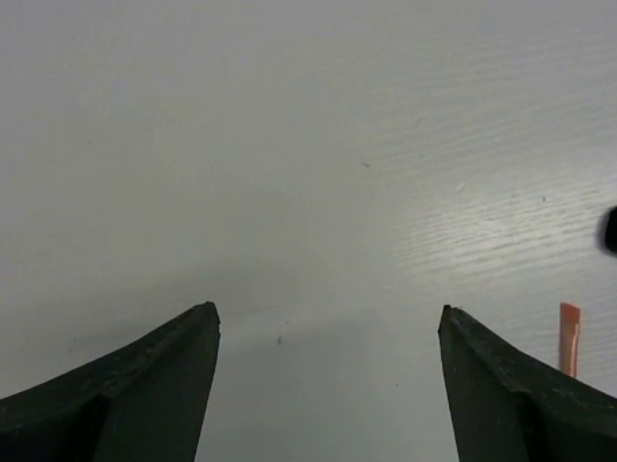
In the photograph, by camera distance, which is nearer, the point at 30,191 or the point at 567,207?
the point at 567,207

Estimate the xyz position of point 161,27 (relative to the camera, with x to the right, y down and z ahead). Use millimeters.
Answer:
(-71, -100, 268)

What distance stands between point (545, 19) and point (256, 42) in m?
0.143

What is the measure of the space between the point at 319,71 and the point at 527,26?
4.13 inches

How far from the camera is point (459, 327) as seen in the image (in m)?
0.124

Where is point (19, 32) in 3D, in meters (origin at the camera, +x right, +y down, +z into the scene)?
(-0.142, -0.097, 0.274)

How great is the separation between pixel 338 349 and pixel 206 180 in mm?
103

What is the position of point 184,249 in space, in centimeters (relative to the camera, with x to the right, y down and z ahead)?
(-5.9, 0.9, 25.8)

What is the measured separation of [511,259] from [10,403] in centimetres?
21.6

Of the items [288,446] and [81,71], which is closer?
[288,446]

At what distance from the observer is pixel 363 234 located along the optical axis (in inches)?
9.92

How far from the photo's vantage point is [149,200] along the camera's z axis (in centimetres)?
26.2

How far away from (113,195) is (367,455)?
0.175m

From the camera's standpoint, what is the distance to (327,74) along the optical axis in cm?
26.0

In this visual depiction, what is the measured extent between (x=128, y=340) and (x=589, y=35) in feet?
0.883

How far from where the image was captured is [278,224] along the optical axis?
0.256 metres

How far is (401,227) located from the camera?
25.1 cm

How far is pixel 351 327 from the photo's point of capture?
24.9 centimetres

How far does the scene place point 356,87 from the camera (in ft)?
0.846

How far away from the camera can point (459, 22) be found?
10.09 inches

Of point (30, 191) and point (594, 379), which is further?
point (30, 191)
